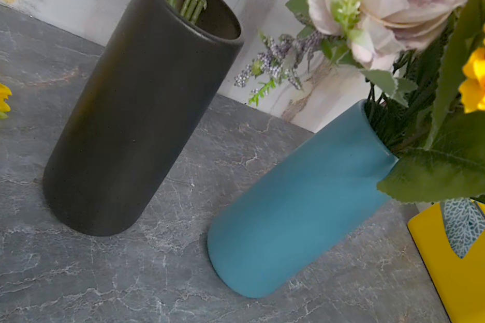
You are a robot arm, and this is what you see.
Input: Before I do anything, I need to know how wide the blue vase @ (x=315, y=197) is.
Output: 8.2 cm or so.
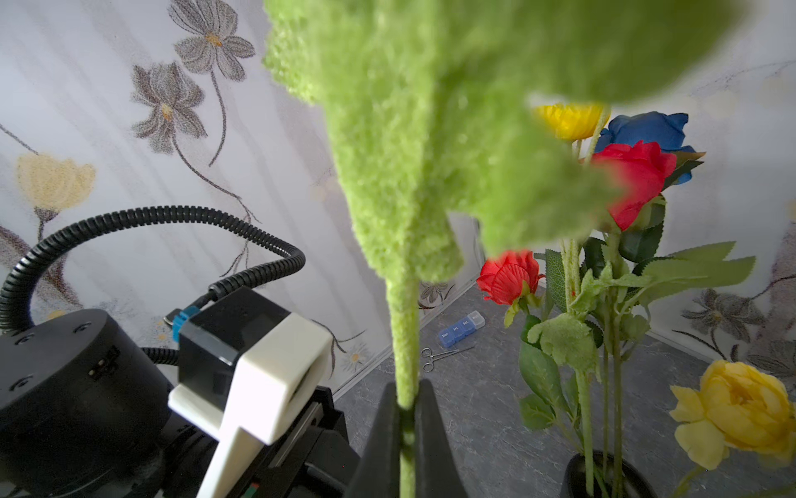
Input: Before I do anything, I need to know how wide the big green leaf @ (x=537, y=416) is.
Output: 3.0 cm or so.
